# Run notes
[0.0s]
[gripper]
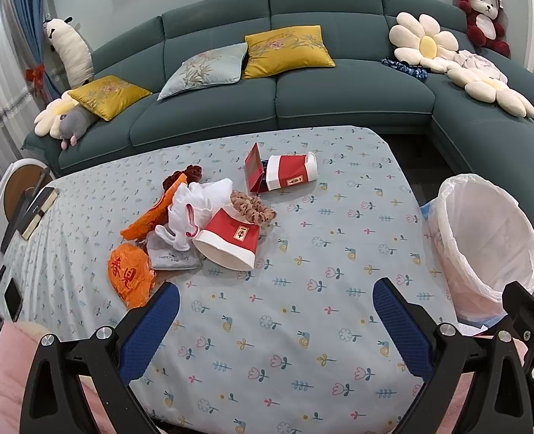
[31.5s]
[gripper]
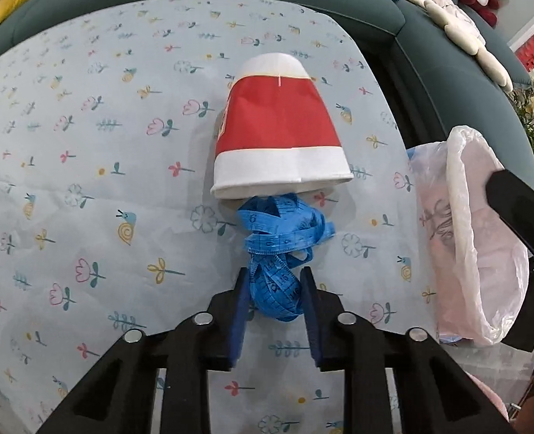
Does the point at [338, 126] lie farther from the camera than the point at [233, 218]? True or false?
True

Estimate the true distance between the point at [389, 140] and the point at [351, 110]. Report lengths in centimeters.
Approximately 4 cm.

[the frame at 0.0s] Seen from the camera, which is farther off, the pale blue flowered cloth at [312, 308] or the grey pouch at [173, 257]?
the grey pouch

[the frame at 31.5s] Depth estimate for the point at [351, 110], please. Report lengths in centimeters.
I'd say 19 cm.

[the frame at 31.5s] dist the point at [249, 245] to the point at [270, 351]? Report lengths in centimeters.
About 7 cm.

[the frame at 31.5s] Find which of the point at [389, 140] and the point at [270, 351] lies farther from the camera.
The point at [389, 140] is deeper.

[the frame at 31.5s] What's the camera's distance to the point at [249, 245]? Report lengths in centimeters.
About 12 cm from the camera.

